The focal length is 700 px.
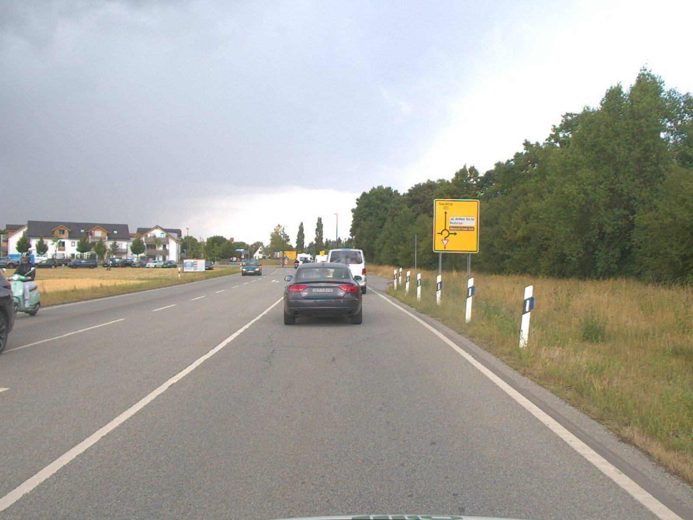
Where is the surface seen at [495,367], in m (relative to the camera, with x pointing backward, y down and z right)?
(-9.89, 1.46, 2.12)

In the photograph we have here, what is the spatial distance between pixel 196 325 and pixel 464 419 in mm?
10918

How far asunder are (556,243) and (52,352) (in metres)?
28.6

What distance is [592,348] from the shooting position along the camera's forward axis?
1202 cm

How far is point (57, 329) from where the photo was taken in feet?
52.0

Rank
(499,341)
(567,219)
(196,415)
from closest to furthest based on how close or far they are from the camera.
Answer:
(196,415) → (499,341) → (567,219)

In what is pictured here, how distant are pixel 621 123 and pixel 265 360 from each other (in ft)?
90.0

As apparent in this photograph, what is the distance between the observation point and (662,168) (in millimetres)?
31447

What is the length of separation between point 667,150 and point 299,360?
27.0 m

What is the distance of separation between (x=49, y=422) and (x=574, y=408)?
204 inches

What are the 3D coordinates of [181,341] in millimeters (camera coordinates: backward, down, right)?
(-13199, 1457, -3084)

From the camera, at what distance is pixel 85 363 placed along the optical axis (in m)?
10.5

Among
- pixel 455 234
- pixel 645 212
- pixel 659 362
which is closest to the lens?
pixel 659 362

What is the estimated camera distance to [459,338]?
43.9 ft

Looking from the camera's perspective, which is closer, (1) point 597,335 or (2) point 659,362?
(2) point 659,362

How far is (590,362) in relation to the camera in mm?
9829

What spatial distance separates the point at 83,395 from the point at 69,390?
0.34 metres

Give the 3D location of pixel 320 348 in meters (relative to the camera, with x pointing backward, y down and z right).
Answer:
(-12.08, 1.45, -0.45)

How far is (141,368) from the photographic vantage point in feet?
32.6

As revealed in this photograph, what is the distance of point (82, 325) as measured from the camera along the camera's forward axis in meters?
16.9

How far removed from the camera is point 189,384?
872cm

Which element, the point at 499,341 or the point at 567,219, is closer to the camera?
the point at 499,341
